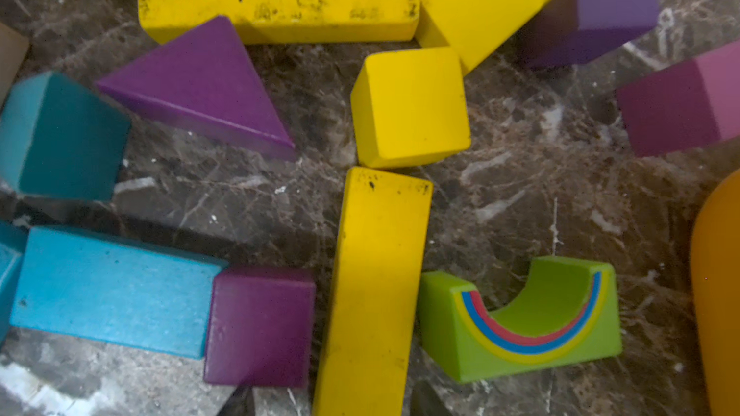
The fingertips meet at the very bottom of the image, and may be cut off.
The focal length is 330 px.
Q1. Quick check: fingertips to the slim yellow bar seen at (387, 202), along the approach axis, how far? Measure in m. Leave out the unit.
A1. 0.041

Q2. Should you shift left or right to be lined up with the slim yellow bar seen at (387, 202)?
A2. right

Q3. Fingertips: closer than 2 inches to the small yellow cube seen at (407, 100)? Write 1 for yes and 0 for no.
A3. 0

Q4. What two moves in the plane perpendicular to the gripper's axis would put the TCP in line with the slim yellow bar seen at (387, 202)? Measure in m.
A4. right by 0.018, then up by 0.040

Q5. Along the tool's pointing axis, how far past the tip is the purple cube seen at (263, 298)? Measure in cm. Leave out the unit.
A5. 1.2

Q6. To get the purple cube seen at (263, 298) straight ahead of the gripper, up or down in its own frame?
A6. up

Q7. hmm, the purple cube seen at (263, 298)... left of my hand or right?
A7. left

